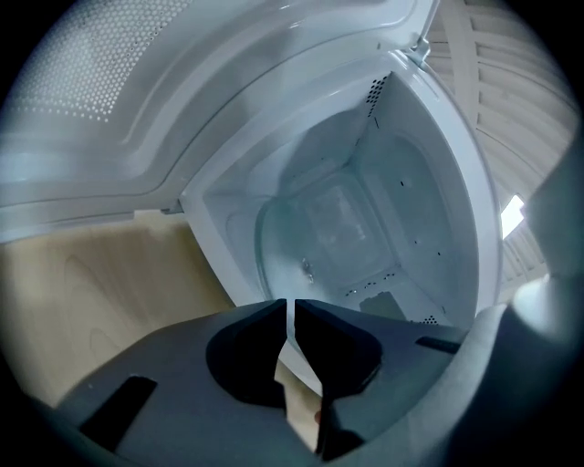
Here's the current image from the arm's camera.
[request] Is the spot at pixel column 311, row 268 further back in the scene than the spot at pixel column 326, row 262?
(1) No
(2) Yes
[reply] 1
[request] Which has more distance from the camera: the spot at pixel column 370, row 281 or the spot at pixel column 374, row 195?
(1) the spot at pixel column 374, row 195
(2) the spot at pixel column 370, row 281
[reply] 2
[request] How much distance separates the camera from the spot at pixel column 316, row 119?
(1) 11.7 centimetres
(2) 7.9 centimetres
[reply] 2
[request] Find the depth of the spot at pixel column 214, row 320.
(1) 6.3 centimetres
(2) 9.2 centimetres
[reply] 1
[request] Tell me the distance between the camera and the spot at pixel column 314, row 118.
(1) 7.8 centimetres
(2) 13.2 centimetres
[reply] 1
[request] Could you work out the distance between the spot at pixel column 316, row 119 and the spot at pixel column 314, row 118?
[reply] 0.2 centimetres.
